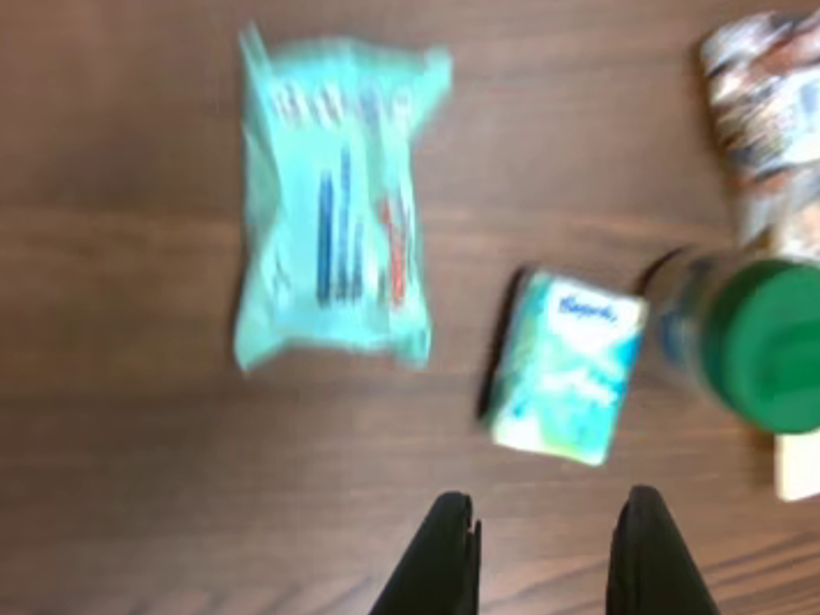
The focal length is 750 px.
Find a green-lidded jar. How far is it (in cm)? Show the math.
Location: (788, 335)
Endpoints: (756, 424), (763, 256)
Size in the image = sqrt((763 - 756)^2 + (424 - 256)^2) = 168 px
Actual size ≈ 6.3 cm
Distance from the camera = focal length * actual size / size in the image = 750 * 6.3 / 168 = 28.1 cm
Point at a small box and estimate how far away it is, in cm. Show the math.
Location: (565, 362)
Endpoints: (535, 453), (583, 282)
Size in the image = sqrt((583 - 535)^2 + (453 - 282)^2) = 178 px
Actual size ≈ 7.5 cm
Distance from the camera = focal length * actual size / size in the image = 750 * 7.5 / 178 = 31.6 cm
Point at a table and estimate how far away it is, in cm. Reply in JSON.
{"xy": [35, 544], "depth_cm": 30.1}
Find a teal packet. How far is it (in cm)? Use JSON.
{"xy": [337, 201], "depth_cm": 29.1}
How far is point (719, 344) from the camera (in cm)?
27.6
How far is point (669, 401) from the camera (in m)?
0.364
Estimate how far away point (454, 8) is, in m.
0.319
